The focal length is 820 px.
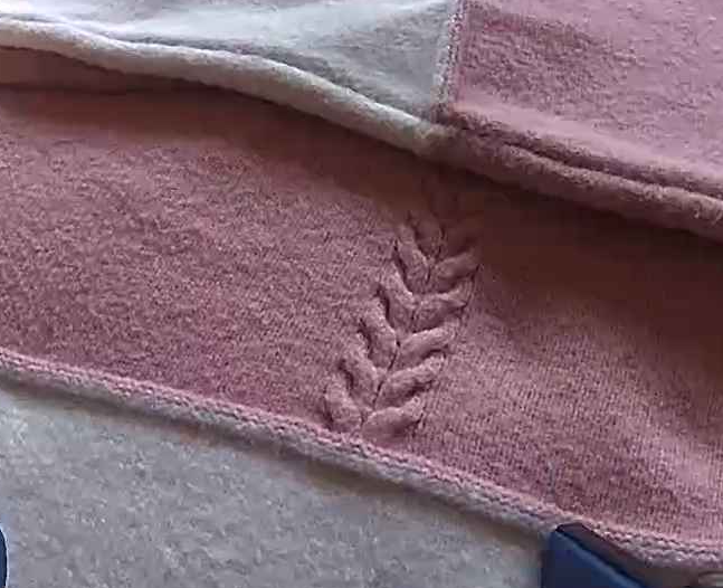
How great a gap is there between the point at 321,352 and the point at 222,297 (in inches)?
1.08

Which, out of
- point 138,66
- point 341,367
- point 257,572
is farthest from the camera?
point 138,66

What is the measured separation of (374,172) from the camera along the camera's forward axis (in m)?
0.21

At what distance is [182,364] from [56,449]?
0.03 meters

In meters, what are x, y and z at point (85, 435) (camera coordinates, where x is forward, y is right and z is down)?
(0.172, -0.060, 0.031)

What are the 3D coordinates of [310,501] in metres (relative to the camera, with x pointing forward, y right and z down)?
(0.161, -0.010, 0.041)

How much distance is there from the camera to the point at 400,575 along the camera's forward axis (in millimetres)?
153

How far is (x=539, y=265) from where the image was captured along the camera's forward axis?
0.19 metres

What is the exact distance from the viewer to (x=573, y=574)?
122mm

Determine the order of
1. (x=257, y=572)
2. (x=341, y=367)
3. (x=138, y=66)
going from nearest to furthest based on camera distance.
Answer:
1. (x=257, y=572)
2. (x=341, y=367)
3. (x=138, y=66)

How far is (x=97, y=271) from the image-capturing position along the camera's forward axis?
0.640 feet

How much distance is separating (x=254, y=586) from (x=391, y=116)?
0.12 meters

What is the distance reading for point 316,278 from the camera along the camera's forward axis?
190mm

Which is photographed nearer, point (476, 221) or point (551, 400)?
point (551, 400)

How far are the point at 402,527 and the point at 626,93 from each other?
0.13 m

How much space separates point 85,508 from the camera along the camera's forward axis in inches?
6.40

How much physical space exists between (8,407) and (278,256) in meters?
0.07

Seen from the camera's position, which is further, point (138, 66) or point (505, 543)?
point (138, 66)

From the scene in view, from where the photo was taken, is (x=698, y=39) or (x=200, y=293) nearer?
(x=200, y=293)

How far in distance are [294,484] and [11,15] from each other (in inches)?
7.23

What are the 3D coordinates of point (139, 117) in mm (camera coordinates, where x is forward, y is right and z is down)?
(227, -62, -50)

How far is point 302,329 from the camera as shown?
0.18 meters

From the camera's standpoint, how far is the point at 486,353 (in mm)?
180
